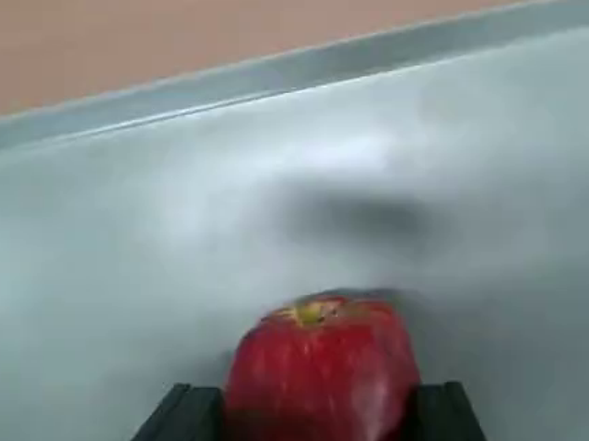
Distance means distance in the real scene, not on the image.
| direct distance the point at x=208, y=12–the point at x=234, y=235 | 8.5 centimeters |
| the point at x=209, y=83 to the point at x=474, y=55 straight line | 9.9 centimeters |
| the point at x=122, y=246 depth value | 21.4 centimeters |
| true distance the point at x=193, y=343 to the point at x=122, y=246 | 4.7 centimeters |
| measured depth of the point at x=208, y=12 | 20.5 centimeters |
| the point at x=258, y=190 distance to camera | 20.4 centimeters |
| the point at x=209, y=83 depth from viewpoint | 20.2 centimeters |
